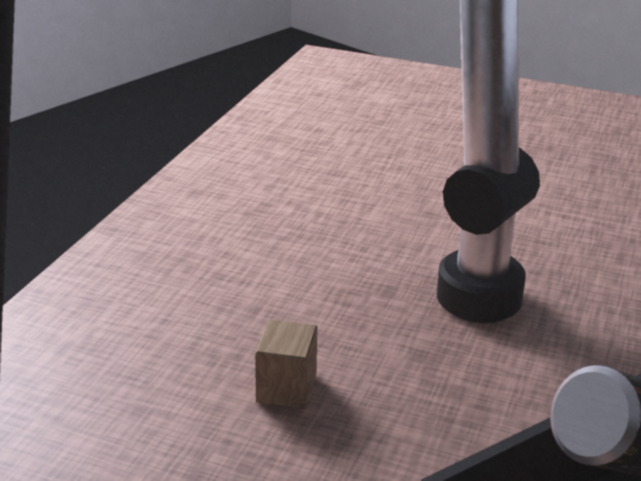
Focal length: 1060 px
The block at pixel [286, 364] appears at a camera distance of 76.4 cm.
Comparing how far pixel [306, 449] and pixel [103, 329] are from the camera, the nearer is pixel [306, 449].
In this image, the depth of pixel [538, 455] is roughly 66.3 cm.
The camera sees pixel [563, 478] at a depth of 69.4 cm.
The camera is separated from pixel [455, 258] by 90.6 cm.
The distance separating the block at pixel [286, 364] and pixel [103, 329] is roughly 18.4 cm.
